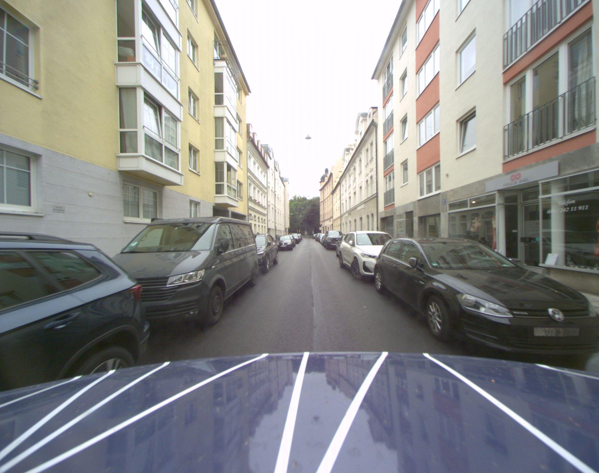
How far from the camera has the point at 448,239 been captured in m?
9.63

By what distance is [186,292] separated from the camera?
144 inches

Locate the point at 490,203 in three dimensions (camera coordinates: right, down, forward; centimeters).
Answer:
(801, -139, 948)

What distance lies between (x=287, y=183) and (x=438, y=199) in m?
47.1

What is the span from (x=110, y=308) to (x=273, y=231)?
3529 centimetres

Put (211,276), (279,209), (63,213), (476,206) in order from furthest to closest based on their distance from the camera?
(279,209), (476,206), (63,213), (211,276)

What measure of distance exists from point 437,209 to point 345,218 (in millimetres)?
27829

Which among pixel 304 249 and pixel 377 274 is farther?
pixel 304 249

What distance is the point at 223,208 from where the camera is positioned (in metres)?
15.5

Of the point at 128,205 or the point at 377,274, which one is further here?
the point at 128,205

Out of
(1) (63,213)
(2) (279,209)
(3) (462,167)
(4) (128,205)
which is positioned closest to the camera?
(1) (63,213)

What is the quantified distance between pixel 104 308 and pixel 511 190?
918cm

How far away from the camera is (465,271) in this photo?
4.66m

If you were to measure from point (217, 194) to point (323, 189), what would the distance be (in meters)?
64.2

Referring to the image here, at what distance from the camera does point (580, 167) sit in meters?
4.83

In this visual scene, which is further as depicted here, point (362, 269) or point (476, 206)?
point (476, 206)

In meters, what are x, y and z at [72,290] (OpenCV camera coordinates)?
(-1.79, 0.43, 1.90)

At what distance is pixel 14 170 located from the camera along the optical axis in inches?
191

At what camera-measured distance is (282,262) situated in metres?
13.3

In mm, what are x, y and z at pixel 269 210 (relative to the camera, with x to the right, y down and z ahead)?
(-4270, -3744, 33485)

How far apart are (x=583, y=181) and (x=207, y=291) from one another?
8667mm

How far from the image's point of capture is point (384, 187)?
17861 mm

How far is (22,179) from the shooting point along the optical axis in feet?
16.4
